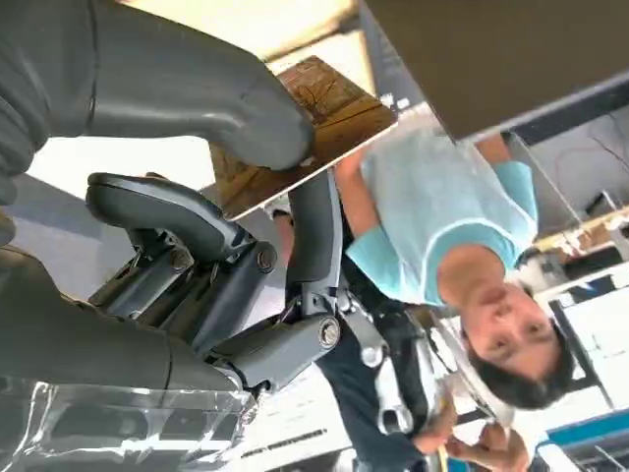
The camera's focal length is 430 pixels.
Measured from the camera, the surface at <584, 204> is 8.8 feet away.
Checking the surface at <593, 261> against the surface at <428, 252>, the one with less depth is the surface at <428, 252>.
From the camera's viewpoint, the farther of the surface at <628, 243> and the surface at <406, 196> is the surface at <628, 243>.
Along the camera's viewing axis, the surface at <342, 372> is 7.2 feet out.
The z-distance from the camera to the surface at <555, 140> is 9.1 feet.
